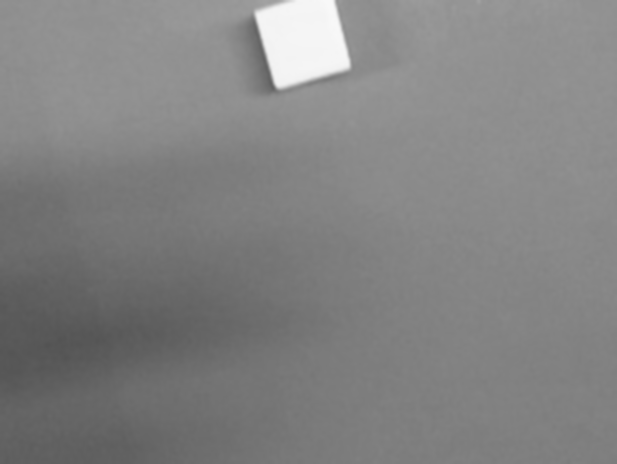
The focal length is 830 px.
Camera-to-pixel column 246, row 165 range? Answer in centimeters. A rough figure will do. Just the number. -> 59
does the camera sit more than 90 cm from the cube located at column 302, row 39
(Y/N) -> N
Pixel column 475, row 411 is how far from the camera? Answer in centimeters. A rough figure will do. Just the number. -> 63
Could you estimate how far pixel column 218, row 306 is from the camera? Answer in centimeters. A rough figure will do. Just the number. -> 61
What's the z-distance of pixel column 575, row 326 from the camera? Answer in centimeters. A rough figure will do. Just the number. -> 61
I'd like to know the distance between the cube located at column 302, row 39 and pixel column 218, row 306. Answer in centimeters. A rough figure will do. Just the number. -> 21
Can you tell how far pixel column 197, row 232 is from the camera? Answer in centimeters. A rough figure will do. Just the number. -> 60
